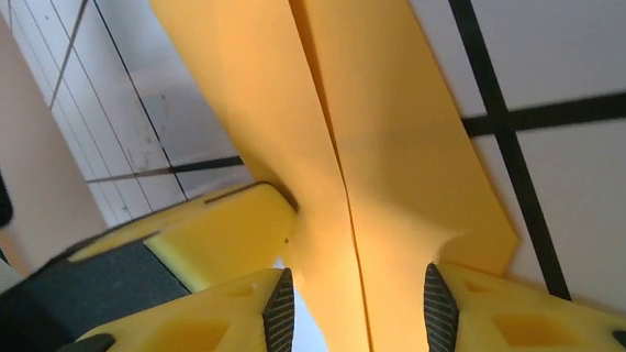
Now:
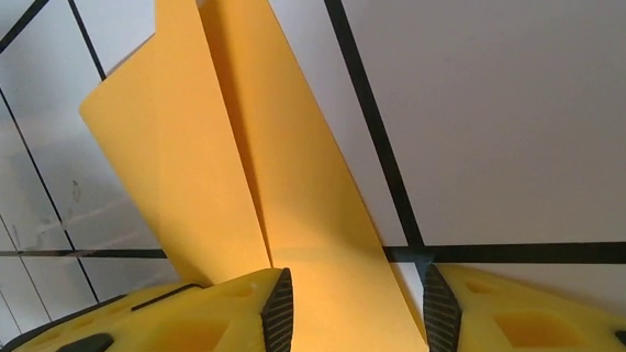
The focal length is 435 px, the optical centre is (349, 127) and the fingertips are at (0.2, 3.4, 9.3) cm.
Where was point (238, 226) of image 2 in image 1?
[304, 117]
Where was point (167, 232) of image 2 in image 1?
[235, 127]
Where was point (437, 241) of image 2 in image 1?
[525, 103]
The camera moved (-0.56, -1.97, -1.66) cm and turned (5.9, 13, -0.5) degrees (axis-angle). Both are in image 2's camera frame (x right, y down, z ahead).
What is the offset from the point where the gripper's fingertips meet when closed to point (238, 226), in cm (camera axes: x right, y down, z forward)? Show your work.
Same point in image 1: (304, 117)
Lens distortion: small
Corrected for the turn = (304, 117) rotated by (-5.9, -13, 0.5) degrees = (200, 162)
Disparity in y = 162 - 226 = -64 px
Pixels from centre = 162 - 127 = 35 px
Depth = (focal length * move down - pixels from centre * move ahead) / disparity = (435 * (-1.97) - 35 * (-1.66)) / (-64) = (-856.95 - (-58.1)) / (-64) = -798.85 / (-64) = 12.5 cm
Right of the camera = (x - centre x) * depth / focal length = (238 - 349) * 12.5 / 435 = -3.2 cm
Down from the camera = (y - centre y) * depth / focal length = (226 - 127) * 12.5 / 435 = 2.8 cm
From the fingertips = (right, down, depth) - fingertips = (-3.2, 2.8, 12.5) - (0.2, 3.4, 9.3) = (-3.4, -0.6, 3.2) cm
Is that point where the fingertips would close? no
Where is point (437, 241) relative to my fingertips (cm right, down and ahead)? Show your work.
Same point in image 1: (525, 103)
Lens distortion: small
Corrected for the turn = (525, 103) rotated by (-5.9, -13, 0.5) degrees = (418, 149)
Disparity in y = 149 - 241 = -92 px
Pixels from centre = 149 - 127 = 22 px
Depth = (focal length * move down - pixels from centre * move ahead) / disparity = (435 * (-1.97) - 22 * (-1.66)) / (-92) = (-856.95 - (-36.52)) / (-92) = -820.43 / (-92) = 8.9 cm
Right of the camera = (x - centre x) * depth / focal length = (437 - 349) * 8.9 / 435 = 1.8 cm
Down from the camera = (y - centre y) * depth / focal length = (241 - 127) * 8.9 / 435 = 2.3 cm
From the fingertips = (right, down, depth) - fingertips = (1.8, 2.3, 8.9) - (0.2, 3.4, 9.3) = (1.6, -1.1, -0.4) cm
Is that point where the fingertips would close? maybe
